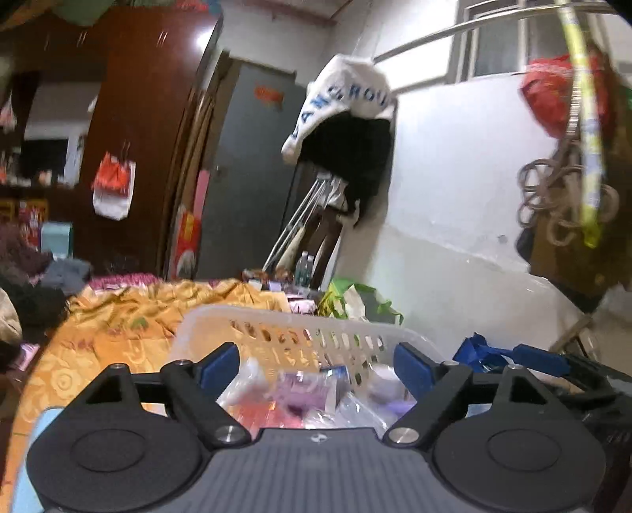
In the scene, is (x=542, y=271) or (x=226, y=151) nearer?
(x=542, y=271)

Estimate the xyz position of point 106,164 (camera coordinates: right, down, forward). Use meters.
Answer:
(-1.537, -0.849, 1.638)

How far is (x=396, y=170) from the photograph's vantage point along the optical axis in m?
1.23

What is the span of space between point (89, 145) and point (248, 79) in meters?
1.44

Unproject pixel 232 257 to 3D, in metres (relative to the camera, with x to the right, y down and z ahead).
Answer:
(-0.760, -0.201, 2.597)

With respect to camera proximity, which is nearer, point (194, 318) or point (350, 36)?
point (194, 318)

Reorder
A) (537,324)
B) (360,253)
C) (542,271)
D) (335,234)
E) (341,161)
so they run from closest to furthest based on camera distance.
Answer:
(542,271), (537,324), (341,161), (360,253), (335,234)

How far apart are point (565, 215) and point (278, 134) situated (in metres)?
2.45

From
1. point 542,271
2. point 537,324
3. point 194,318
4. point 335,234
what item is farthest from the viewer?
point 335,234

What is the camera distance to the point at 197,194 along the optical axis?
235.8 centimetres

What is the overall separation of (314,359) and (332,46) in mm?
2923

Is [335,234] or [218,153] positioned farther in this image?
[218,153]

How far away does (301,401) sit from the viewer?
0.929 feet

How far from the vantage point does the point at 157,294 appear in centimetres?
102.8

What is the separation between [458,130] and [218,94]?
222.0cm

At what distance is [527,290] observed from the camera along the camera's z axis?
0.63 metres

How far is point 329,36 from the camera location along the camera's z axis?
7.350 ft

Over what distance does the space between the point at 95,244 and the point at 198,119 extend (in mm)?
1348

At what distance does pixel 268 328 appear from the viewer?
1.051 ft

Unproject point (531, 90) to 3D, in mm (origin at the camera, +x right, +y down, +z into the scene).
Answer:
(509, -447, 438)

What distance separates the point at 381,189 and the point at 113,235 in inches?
76.47

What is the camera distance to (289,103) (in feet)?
7.50

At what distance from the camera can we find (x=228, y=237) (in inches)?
99.67
